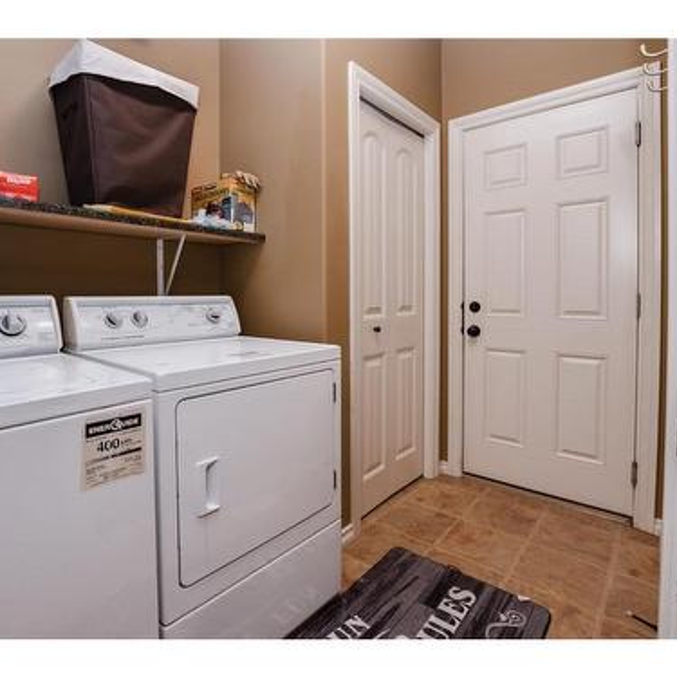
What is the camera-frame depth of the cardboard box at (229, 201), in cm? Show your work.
Edges: (190, 198), (258, 198)
Actual span across the line of sight ≈ 29.0 cm
Apparent span = 258 - 190 = 68 px
Focal length ≈ 440 px
Depth = focal length · actual span / apparent span = 440 · 29.0 / 68 = 187.6 cm
